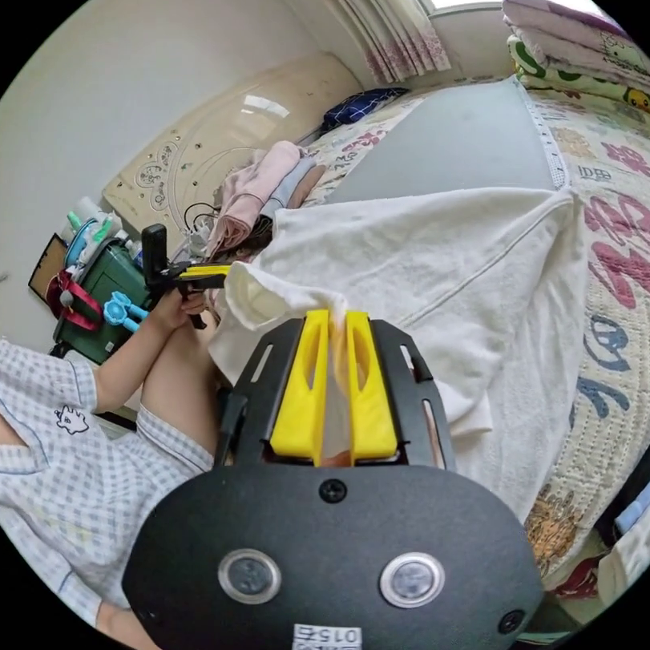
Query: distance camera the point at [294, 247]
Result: approx. 39.0 cm
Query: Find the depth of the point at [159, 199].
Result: approx. 93.0 cm
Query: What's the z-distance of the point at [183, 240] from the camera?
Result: approx. 106.8 cm
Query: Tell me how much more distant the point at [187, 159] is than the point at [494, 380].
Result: approx. 78.5 cm
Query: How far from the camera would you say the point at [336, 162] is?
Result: approx. 70.4 cm
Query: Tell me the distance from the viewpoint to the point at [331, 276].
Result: approx. 31.4 cm
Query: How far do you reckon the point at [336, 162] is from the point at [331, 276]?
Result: approx. 66.1 cm
